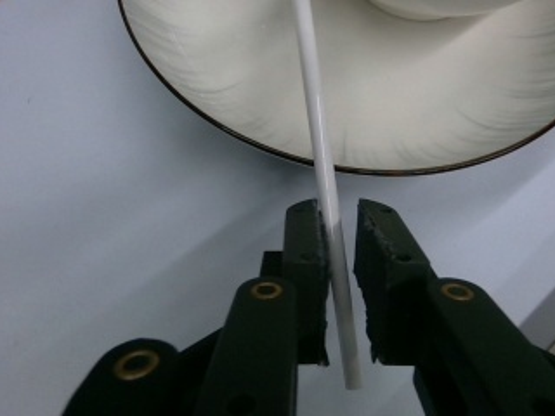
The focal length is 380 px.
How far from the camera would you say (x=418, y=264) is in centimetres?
7.2

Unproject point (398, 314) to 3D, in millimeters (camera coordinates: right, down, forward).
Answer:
(24, 22, 74)

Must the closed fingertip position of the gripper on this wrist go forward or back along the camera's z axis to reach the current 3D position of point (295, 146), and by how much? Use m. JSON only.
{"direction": "forward", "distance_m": 0.022}

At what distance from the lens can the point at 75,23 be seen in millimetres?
168

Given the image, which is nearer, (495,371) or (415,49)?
(495,371)

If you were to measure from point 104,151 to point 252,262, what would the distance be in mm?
72

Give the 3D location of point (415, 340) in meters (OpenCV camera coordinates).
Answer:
(0.028, 0.027, 0.075)

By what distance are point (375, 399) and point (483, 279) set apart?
2.19 inches

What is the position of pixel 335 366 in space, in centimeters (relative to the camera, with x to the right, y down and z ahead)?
(1.9, 5.2, 12.2)

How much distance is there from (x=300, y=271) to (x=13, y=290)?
0.115m

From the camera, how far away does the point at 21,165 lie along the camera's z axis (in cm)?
15.0

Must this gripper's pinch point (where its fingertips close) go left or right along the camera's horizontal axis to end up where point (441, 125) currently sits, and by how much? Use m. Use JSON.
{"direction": "right", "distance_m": 0.043}

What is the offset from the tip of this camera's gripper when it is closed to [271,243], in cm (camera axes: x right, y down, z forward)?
(-2.0, 0.5, 2.3)

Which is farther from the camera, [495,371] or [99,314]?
[99,314]

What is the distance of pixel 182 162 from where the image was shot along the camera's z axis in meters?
0.147

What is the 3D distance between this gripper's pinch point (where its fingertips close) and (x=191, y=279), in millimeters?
55

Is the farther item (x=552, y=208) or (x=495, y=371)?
(x=552, y=208)

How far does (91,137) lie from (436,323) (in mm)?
142

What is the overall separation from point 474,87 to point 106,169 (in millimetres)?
145

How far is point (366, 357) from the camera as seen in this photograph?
123 millimetres

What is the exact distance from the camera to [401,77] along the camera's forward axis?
0.147 meters

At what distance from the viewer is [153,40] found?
13.3 cm

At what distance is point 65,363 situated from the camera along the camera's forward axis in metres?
0.128

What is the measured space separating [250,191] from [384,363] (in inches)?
3.21

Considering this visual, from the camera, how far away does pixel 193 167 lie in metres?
0.146
